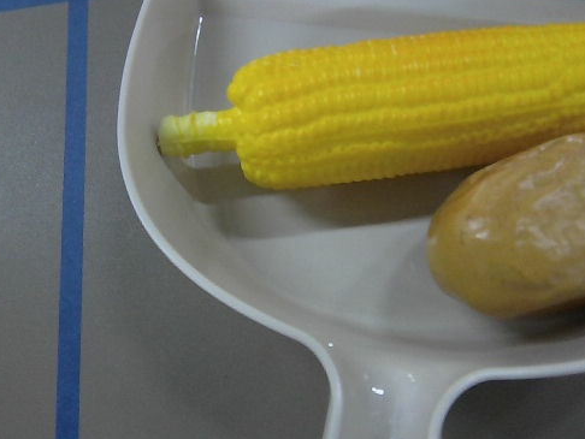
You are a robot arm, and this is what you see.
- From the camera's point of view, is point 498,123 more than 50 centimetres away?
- nope
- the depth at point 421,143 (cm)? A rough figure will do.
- 19 centimetres
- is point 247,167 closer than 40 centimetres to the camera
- yep
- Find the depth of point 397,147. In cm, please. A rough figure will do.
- 20 centimetres
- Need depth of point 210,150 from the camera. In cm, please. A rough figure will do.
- 22 centimetres
